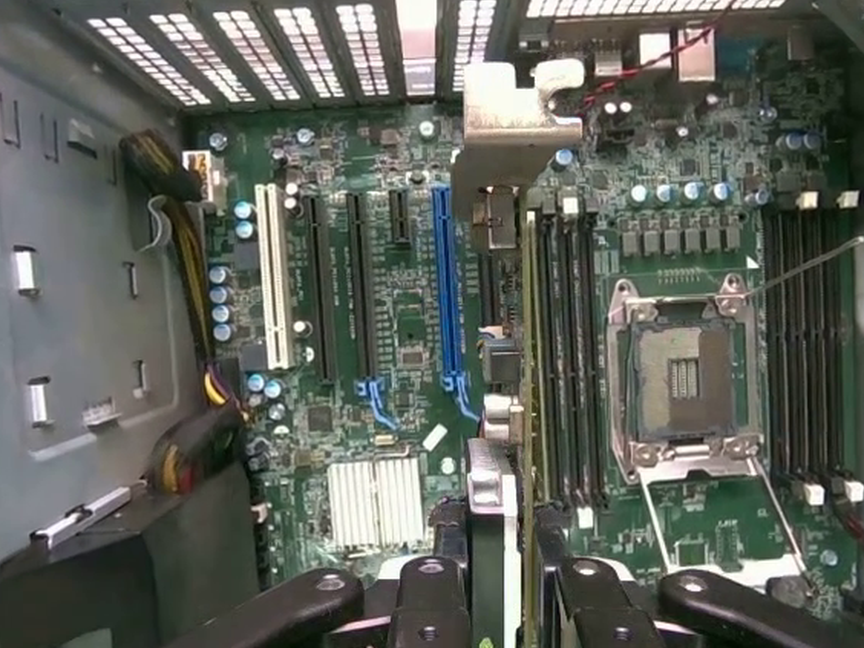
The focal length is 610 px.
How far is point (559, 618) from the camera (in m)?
0.103
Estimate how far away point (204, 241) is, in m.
0.287
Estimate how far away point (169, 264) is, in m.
0.265
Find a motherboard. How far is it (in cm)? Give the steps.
Location: (357, 299)
Edges: (220, 353), (849, 329)
Apparent span = √((849 − 220)² + (353 − 329)²) = 629 px
Real span ≈ 31.3 cm
Depth = focal length × real span ÷ apparent span = 610 × 31.3 ÷ 629 = 30.4 cm
